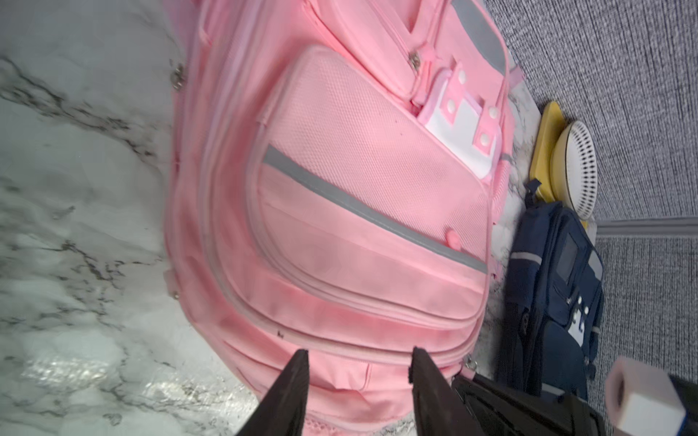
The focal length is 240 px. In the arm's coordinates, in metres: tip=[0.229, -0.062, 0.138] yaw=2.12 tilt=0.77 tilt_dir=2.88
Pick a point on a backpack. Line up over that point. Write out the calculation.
Backpack: pixel (343, 130)
Where the gripper would land: (300, 318)
Error right in the picture ≈ 0.024 m
Error up in the picture ≈ 0.102 m
Picture right, in the arm's axes = (cos(yaw), sin(yaw)) = (cos(2.12), sin(2.12)) = (-0.522, 0.853)
Picture up, in the arm's axes = (-sin(yaw), cos(yaw)) = (-0.853, -0.522)
Move = error right × picture right + error up × picture up = 0.024 × (-0.522, 0.853) + 0.102 × (-0.853, -0.522) = (-0.100, -0.033) m
New position = tip + move = (0.229, -0.062) + (-0.100, -0.033) = (0.129, -0.095) m
Length of the move = √((-0.100)² + (-0.033)²) = 0.105 m
Lined up before the move (within 0.02 m)? 0.105 ≥ 0.02, so no
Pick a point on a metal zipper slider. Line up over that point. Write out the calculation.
Metal zipper slider: pixel (177, 75)
Where the gripper would land: (300, 318)
Error right in the picture ≈ -0.059 m
Error up in the picture ≈ 0.149 m
Picture right, in the arm's axes = (cos(yaw), sin(yaw)) = (cos(2.12), sin(2.12)) = (-0.522, 0.853)
Picture up, in the arm's axes = (-sin(yaw), cos(yaw)) = (-0.853, -0.522)
Move = error right × picture right + error up × picture up = -0.059 × (-0.522, 0.853) + 0.149 × (-0.853, -0.522) = (-0.096, -0.128) m
New position = tip + move = (0.229, -0.062) + (-0.096, -0.128) = (0.133, -0.190) m
Length of the move = √((-0.096)² + (-0.128)²) = 0.160 m
Lined up before the move (within 0.02 m)? 0.160 ≥ 0.02, so no
